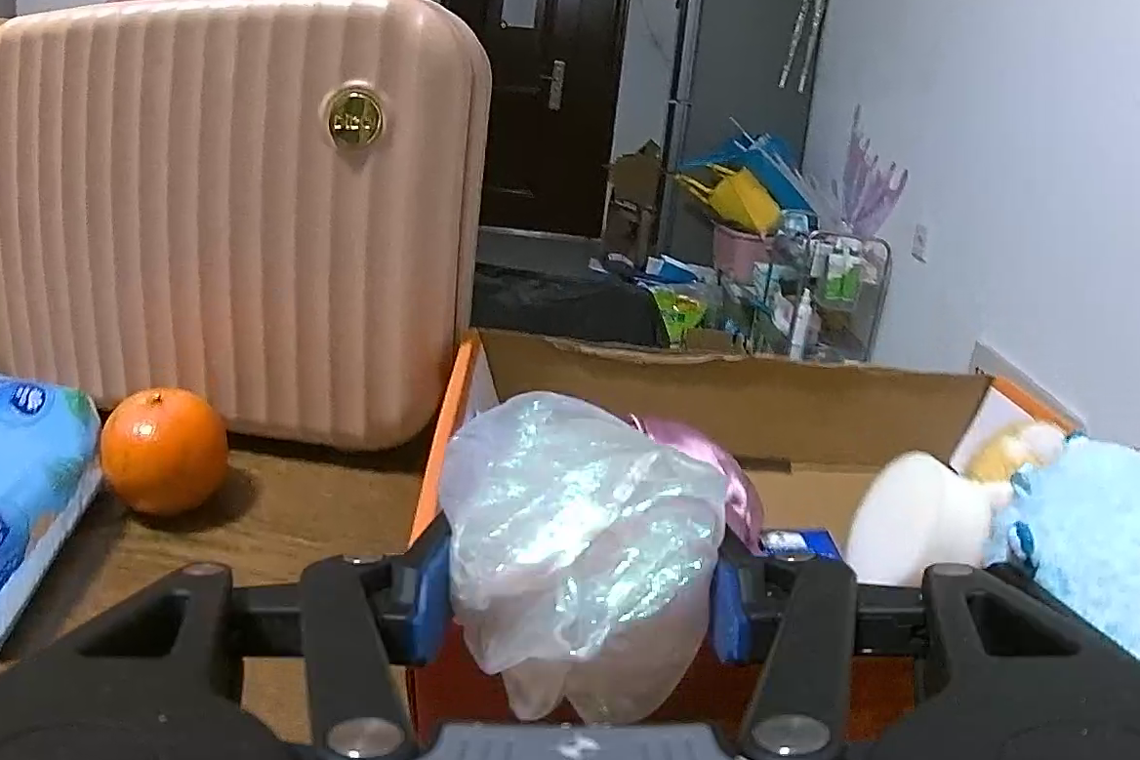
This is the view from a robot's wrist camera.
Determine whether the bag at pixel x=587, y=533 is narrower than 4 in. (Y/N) Y
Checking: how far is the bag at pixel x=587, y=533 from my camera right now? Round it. approx. 5 in
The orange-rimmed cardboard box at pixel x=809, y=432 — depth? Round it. approx. 16 in
